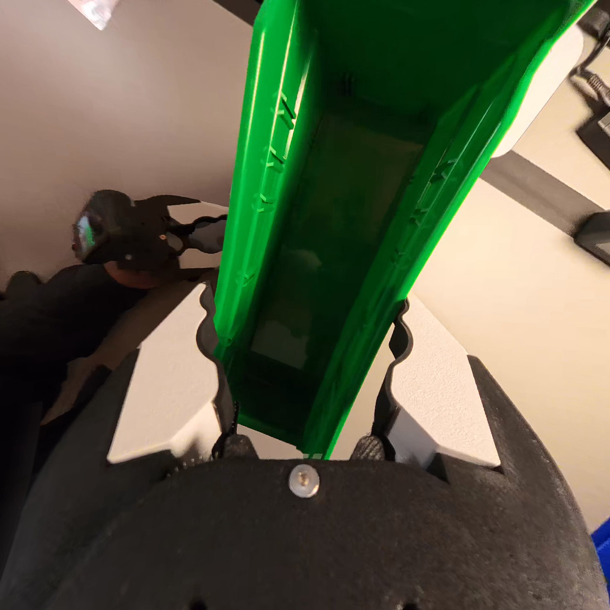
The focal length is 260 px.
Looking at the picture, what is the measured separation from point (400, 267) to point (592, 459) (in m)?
0.495

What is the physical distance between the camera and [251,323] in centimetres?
22.1

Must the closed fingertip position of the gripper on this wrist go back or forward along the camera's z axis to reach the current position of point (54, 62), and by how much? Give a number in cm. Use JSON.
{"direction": "forward", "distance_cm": 23.2}

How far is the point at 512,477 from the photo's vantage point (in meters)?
0.056

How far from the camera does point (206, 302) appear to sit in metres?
0.119

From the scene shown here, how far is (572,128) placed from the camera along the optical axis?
322mm

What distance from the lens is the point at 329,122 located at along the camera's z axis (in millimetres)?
194

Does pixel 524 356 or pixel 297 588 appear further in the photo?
pixel 524 356

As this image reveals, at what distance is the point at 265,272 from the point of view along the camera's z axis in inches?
8.13

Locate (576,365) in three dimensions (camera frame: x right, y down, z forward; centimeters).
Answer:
(37.8, 8.5, 35.6)

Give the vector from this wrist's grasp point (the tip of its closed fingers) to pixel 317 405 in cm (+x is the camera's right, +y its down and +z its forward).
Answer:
(1.1, 9.7, 5.7)

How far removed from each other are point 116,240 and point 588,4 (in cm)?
29.4

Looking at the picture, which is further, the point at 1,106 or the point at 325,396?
the point at 1,106

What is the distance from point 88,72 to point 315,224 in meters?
0.463

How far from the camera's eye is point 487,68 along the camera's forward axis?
12.5cm

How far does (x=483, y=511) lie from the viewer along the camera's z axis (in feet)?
0.164

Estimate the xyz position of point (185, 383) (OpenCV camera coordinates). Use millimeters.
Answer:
(-34, 23, 74)

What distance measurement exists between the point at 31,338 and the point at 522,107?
728 mm

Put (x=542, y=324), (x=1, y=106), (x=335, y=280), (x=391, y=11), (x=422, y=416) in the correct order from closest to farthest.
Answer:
1. (x=422, y=416)
2. (x=391, y=11)
3. (x=335, y=280)
4. (x=542, y=324)
5. (x=1, y=106)

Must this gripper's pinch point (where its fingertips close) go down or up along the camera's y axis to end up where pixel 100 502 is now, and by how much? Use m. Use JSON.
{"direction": "down", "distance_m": 0.053}

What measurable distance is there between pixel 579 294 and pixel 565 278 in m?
0.029

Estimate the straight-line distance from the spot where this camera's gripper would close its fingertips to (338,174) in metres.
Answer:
0.107

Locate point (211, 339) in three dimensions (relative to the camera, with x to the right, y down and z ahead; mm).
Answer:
(-38, 14, 104)

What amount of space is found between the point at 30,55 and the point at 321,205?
54.9 cm

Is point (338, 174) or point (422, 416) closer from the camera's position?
point (422, 416)

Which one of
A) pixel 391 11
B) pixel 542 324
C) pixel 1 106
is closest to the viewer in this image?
pixel 391 11

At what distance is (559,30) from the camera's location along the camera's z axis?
9.1 cm
